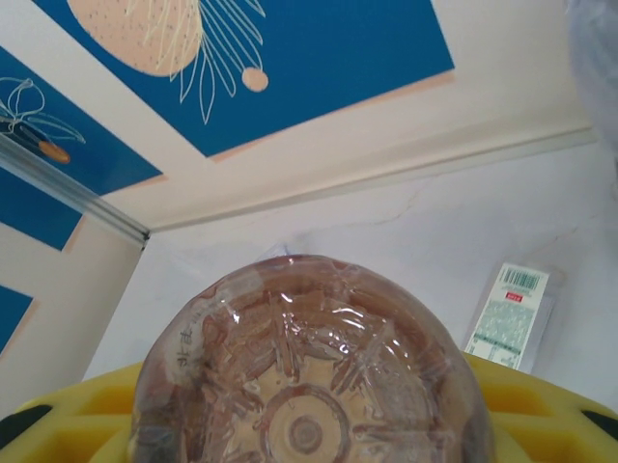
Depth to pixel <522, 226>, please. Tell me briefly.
About 41.4 cm from the camera.
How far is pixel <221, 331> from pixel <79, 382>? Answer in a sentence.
My estimate is 91.9 cm.
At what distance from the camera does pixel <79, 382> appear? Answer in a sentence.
Its depth is about 80.1 cm.
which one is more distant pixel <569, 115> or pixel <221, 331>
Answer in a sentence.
My answer is pixel <569, 115>.
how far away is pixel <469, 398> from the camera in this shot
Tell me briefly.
Close to 6.4 cm.
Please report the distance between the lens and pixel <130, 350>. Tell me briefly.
69.9 cm, roughly.
